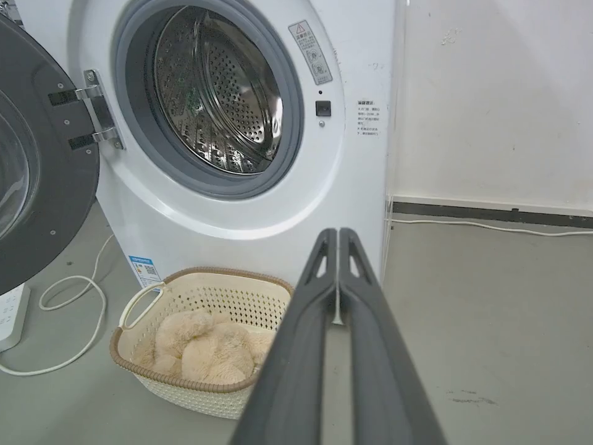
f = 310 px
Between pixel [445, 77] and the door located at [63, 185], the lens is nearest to the door located at [63, 185].
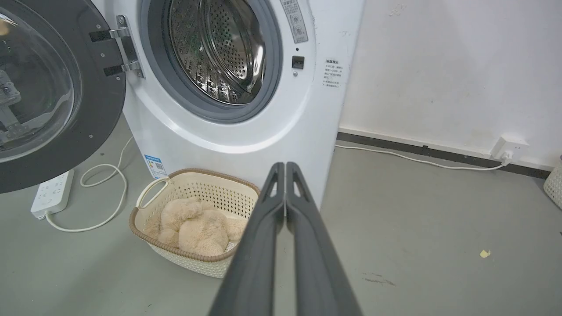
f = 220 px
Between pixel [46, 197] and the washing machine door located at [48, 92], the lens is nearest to the washing machine door located at [48, 92].
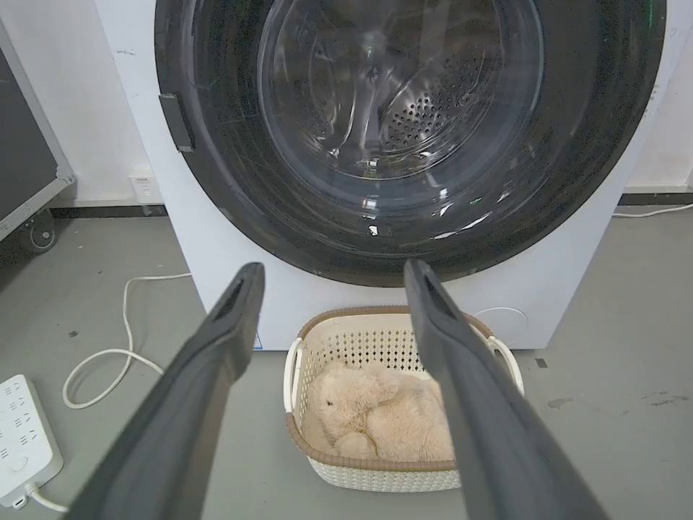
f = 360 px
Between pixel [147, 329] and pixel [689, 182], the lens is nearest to pixel [147, 329].
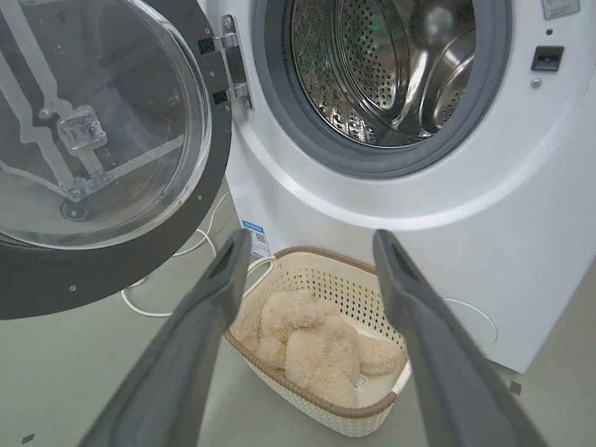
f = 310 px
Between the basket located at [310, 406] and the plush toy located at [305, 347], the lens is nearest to the basket.
